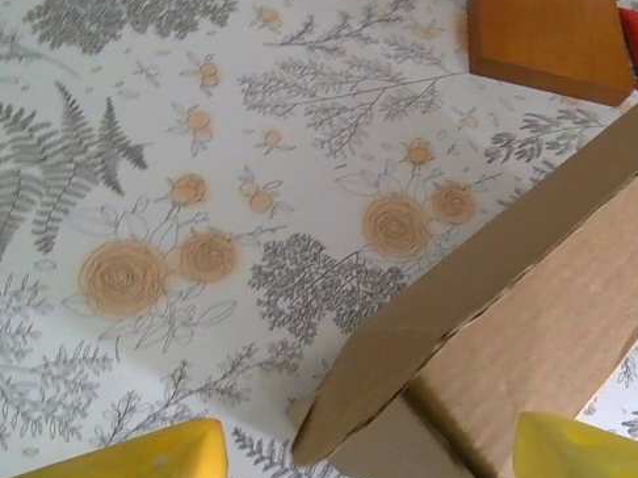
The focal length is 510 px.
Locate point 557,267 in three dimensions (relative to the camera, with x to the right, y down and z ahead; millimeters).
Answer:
(60, 7, 123)

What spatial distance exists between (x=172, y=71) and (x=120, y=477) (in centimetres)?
27.7

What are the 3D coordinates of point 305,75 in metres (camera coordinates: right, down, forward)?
(-0.008, -0.102, 0.326)

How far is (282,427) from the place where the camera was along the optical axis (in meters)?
0.243

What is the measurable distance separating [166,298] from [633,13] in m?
0.411

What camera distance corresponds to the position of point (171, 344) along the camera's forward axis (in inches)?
9.83

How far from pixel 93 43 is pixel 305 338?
8.25 inches

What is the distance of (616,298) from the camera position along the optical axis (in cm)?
12.6

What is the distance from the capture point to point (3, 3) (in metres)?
0.309

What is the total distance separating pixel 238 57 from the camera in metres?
0.323

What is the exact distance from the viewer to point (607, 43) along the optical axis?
363 millimetres

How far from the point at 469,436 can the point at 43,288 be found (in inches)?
8.52

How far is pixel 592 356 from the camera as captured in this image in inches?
4.70

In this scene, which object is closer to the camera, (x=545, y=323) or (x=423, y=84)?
(x=545, y=323)

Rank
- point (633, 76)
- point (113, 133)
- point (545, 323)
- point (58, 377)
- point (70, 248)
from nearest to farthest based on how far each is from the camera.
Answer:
1. point (545, 323)
2. point (58, 377)
3. point (70, 248)
4. point (113, 133)
5. point (633, 76)

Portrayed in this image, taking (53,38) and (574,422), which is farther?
(53,38)

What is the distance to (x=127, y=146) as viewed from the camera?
28.7 cm

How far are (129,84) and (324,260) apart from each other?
151 millimetres

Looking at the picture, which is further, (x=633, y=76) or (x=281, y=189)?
(x=633, y=76)

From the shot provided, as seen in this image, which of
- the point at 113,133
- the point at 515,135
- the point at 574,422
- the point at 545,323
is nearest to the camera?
the point at 574,422

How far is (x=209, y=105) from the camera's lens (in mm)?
305

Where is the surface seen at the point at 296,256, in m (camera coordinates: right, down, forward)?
(-0.012, 0.010, 0.277)
